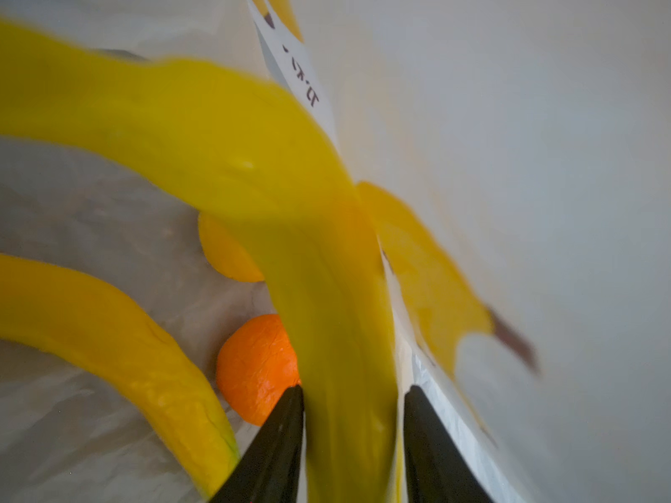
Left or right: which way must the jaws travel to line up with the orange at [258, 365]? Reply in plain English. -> Easy: left.
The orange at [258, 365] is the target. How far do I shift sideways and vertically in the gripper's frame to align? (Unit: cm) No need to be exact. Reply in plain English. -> Move 5 cm left and 3 cm down.
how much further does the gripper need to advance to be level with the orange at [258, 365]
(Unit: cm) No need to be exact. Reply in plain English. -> 4 cm forward.
